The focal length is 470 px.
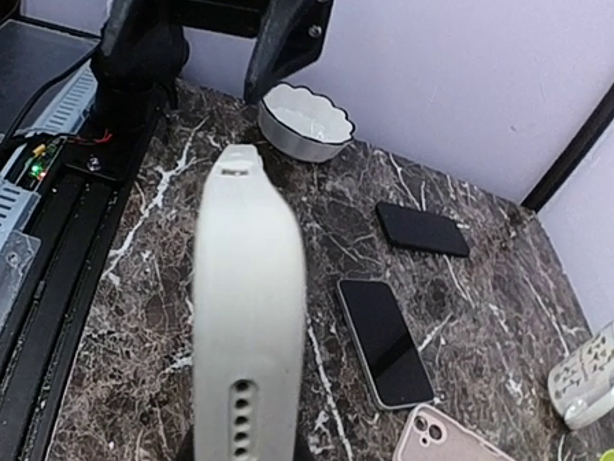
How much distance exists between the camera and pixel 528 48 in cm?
68.1

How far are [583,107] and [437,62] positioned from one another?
0.322 metres

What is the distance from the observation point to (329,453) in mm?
350

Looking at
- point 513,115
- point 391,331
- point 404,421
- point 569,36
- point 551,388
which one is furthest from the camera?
point 513,115

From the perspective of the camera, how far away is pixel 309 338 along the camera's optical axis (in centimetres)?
42.1

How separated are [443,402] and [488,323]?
157 millimetres

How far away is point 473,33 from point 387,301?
0.449 meters

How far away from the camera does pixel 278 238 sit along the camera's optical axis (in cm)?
5.0

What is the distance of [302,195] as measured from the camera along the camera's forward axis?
56.4 centimetres

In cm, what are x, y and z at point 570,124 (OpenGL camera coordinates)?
(50.6, 19.0, -78.5)

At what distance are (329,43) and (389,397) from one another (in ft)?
1.642

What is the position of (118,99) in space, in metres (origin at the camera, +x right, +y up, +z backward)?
(-0.195, 0.136, -0.448)

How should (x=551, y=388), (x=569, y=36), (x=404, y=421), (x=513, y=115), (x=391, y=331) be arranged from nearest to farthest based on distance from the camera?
1. (x=404, y=421)
2. (x=391, y=331)
3. (x=551, y=388)
4. (x=569, y=36)
5. (x=513, y=115)

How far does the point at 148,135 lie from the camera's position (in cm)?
51.6

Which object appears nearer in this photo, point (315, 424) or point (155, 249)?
point (315, 424)

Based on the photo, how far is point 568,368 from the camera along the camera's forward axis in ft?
1.611

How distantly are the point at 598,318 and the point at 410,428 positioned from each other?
0.497 metres

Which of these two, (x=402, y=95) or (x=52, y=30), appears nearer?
(x=52, y=30)

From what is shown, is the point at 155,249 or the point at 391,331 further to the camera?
the point at 391,331

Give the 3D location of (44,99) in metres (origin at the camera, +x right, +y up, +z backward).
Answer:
(-0.308, 0.154, -0.478)

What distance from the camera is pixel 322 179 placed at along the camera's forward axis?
23.83 inches

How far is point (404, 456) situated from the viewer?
37.3cm

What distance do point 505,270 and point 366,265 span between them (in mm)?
260
